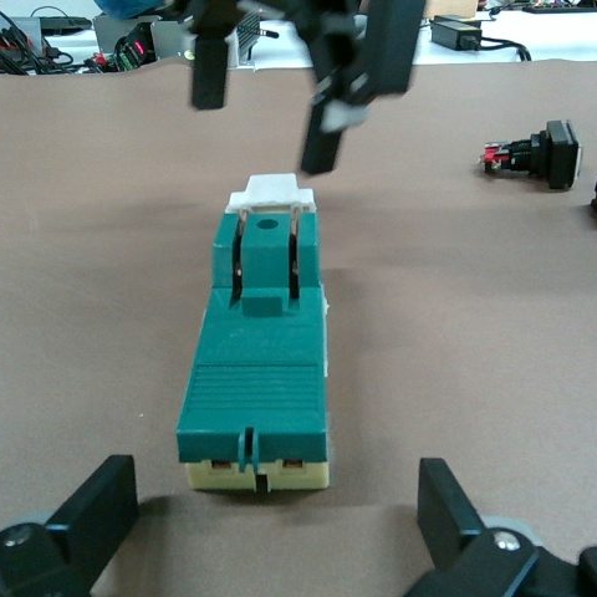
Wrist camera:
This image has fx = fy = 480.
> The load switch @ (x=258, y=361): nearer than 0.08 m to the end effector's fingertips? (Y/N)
Y
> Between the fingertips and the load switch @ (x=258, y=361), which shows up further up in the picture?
the load switch @ (x=258, y=361)
